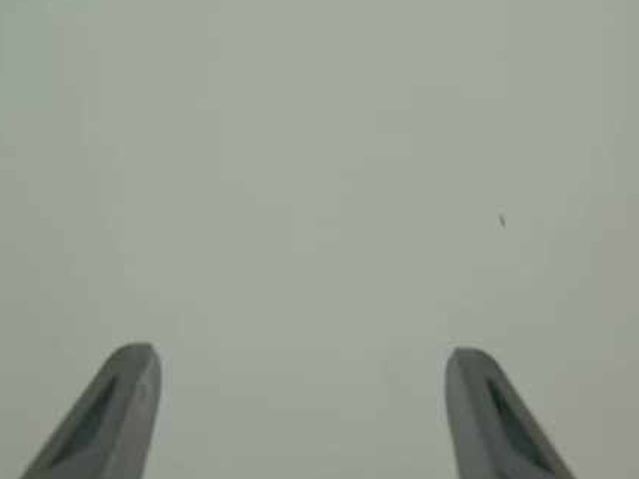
the depth at pixel 633,303, in cm? Reply in plain English.
=> The estimated depth of pixel 633,303 from the camera is 53.8 cm.
If I'm looking through this camera, how far away is pixel 596,412, in cm? Reply in plain English.
=> The distance between the lens and pixel 596,412 is 54.8 cm.
How far back from the lens is pixel 383,352, in cm? Reply in plain English.
=> Along the camera's viewing axis, pixel 383,352 is 56.8 cm out.
Estimate the distance between the camera and pixel 428,291. (in cm) Reply in plain English.
=> Measured from the camera, pixel 428,291 is 55.9 cm away.
I want to know how far pixel 196,93 is from the camera. (in cm) Reply in plain English.
=> Along the camera's viewing axis, pixel 196,93 is 57.2 cm out.
Need depth of pixel 231,309 from the camera. (in cm) Reply in plain English.
=> The photo places pixel 231,309 at a depth of 58.3 cm.
